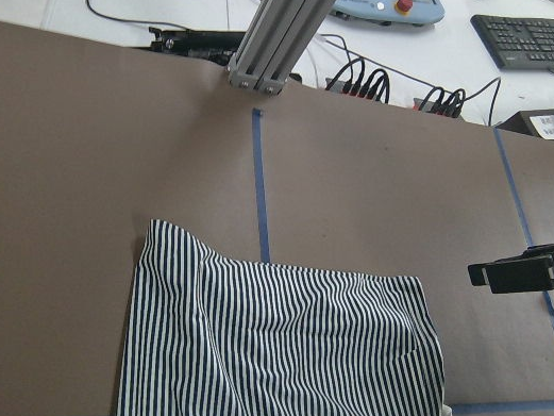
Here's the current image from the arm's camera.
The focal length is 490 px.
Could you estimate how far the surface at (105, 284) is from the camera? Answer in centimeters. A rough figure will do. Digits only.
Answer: 43
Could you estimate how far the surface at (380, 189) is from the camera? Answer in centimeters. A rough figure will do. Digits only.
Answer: 62
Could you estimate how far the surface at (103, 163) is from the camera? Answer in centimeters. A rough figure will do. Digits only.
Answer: 48
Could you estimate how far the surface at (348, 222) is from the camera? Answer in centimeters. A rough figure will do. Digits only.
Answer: 58
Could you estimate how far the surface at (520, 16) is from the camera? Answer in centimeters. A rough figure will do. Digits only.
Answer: 121
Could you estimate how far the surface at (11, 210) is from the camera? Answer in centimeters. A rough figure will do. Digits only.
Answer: 43
